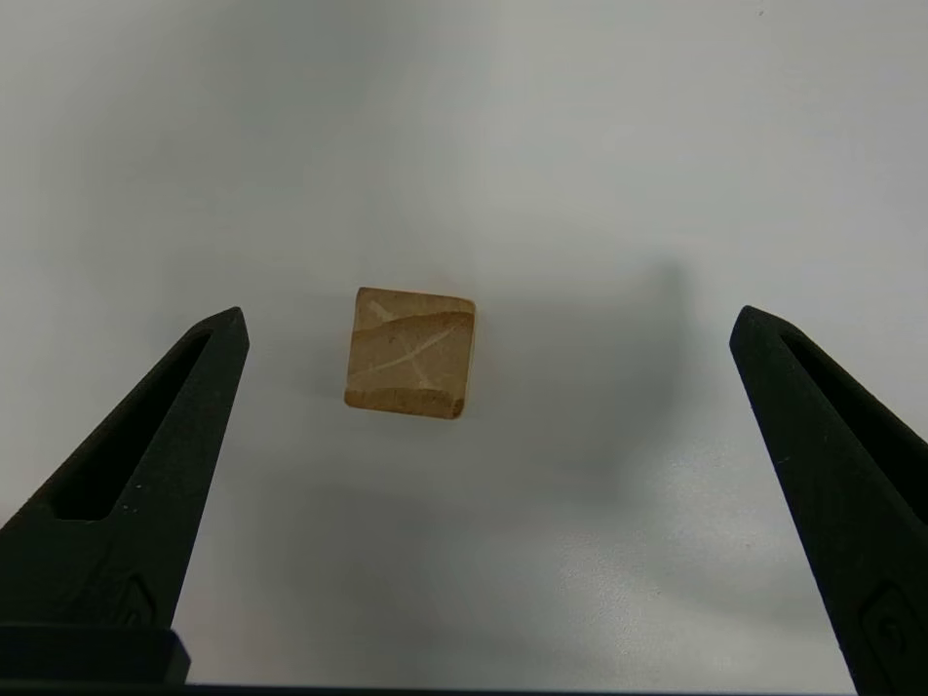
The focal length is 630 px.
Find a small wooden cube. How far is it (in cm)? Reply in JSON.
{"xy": [412, 334], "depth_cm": 12.7}
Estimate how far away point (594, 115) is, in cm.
15.9
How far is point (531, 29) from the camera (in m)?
0.161
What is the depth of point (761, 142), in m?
0.155
